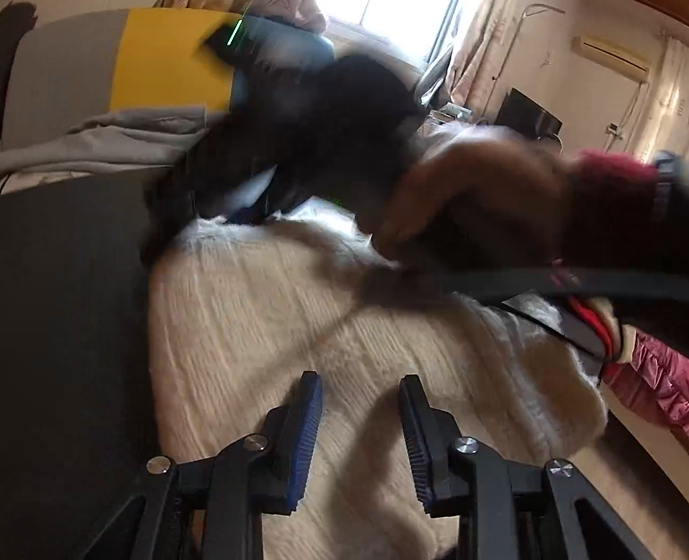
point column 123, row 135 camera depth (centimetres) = 60
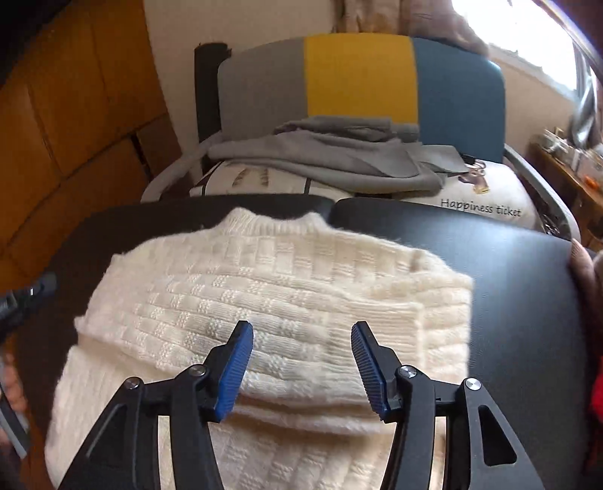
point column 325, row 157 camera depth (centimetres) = 57
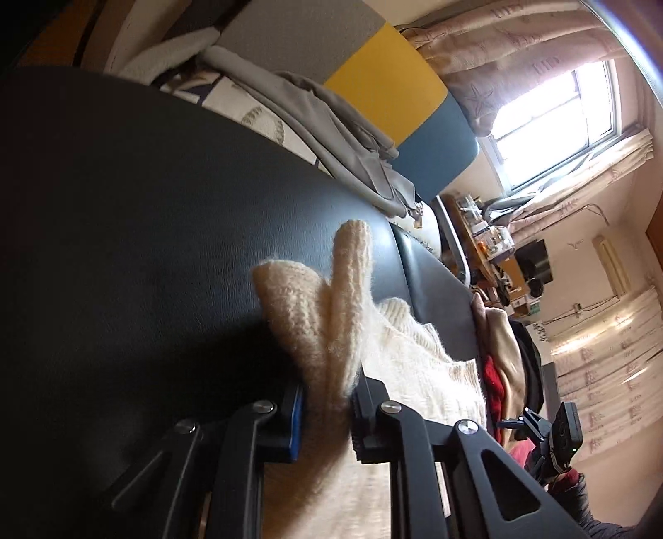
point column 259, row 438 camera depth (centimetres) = 7
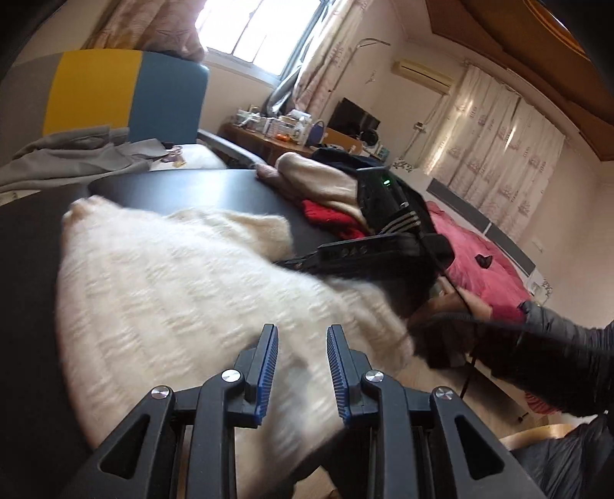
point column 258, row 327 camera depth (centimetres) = 13
